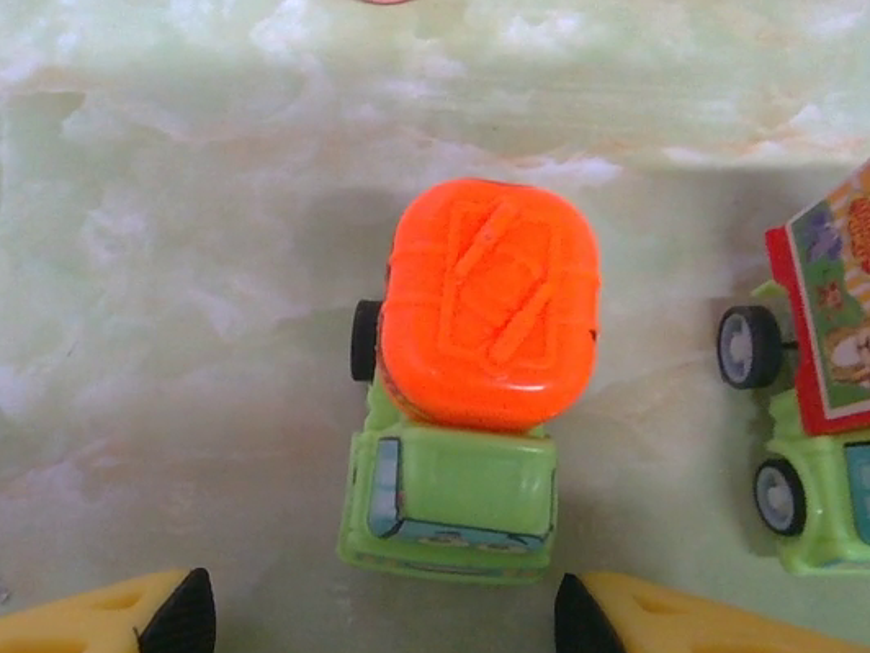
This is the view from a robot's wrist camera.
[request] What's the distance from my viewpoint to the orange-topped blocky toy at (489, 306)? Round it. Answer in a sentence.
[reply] The orange-topped blocky toy at (489, 306) lies at roughly 0.07 m from the camera.
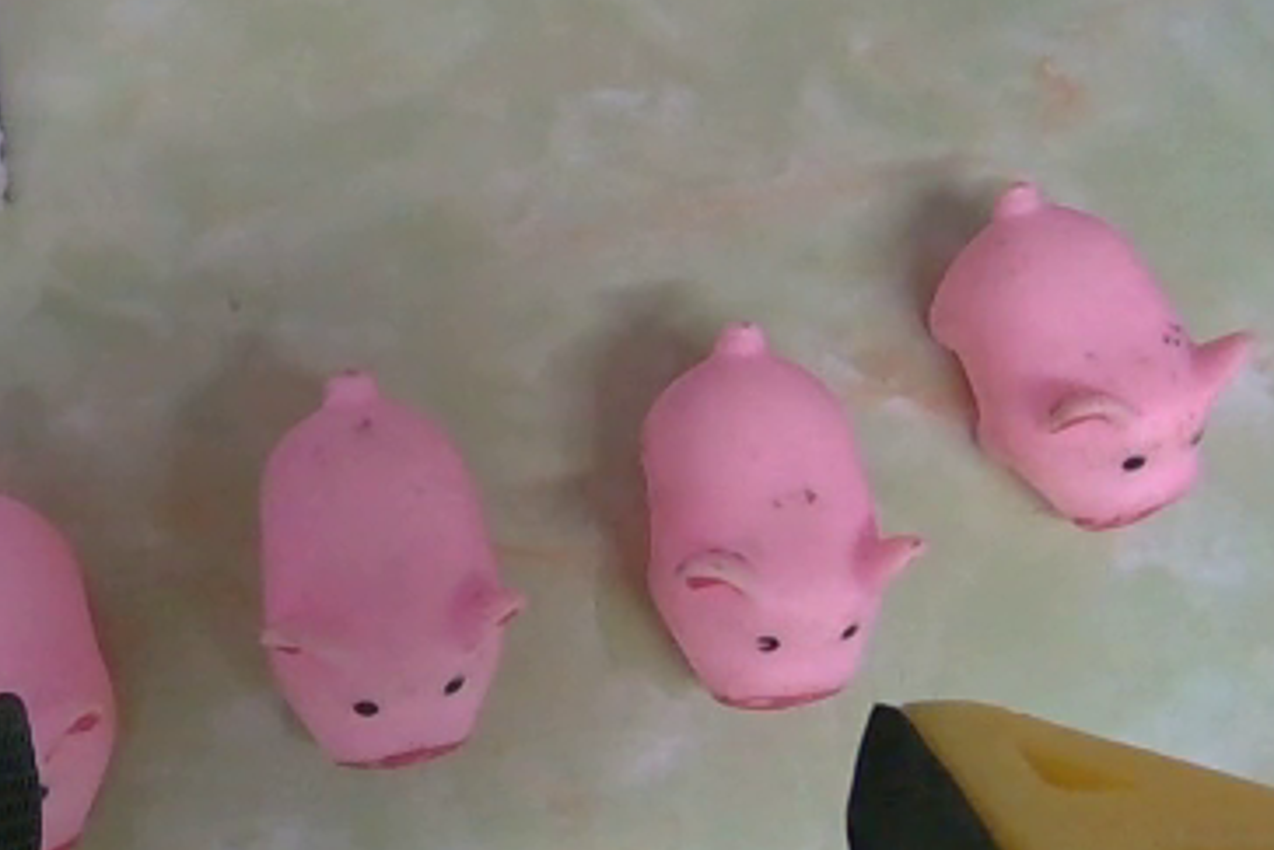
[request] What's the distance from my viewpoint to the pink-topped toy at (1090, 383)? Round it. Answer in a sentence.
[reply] The pink-topped toy at (1090, 383) lies at roughly 0.19 m from the camera.
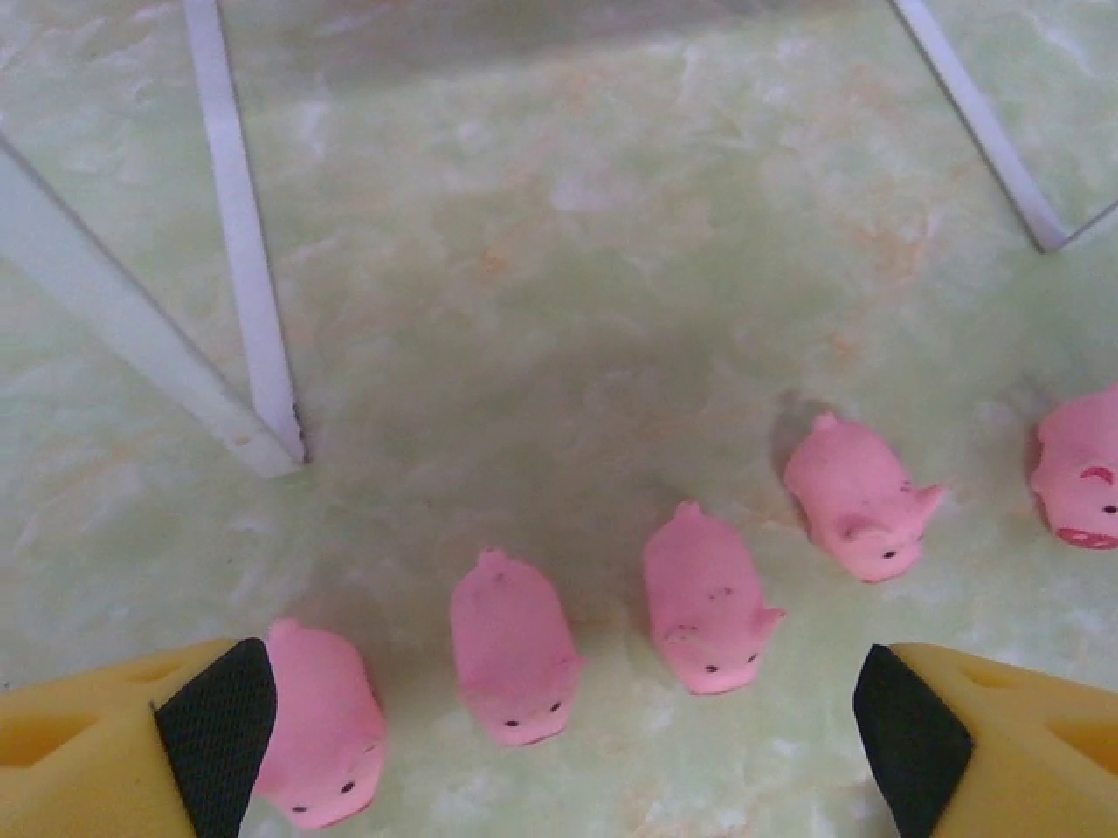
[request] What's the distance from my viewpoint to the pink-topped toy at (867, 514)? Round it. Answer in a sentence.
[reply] The pink-topped toy at (867, 514) lies at roughly 0.19 m from the camera.
